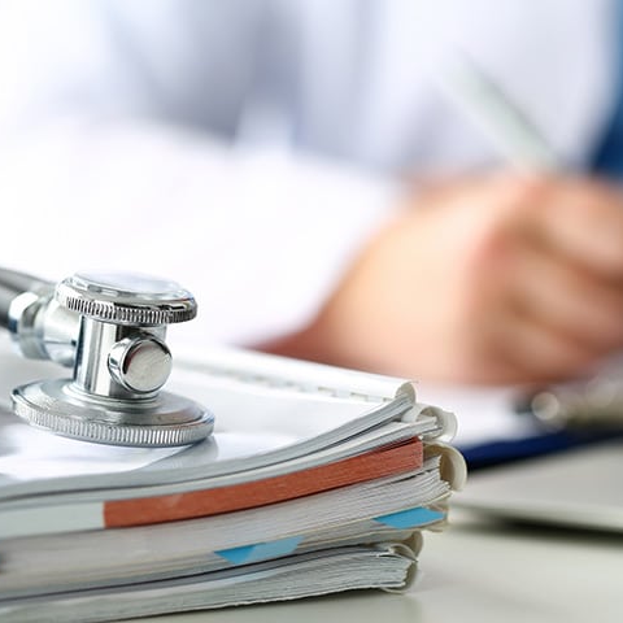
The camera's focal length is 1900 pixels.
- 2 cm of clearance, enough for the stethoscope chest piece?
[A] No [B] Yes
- [A]
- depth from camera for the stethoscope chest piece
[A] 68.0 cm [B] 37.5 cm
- [B]
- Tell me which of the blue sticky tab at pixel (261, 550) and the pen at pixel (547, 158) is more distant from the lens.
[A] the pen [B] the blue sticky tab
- [A]
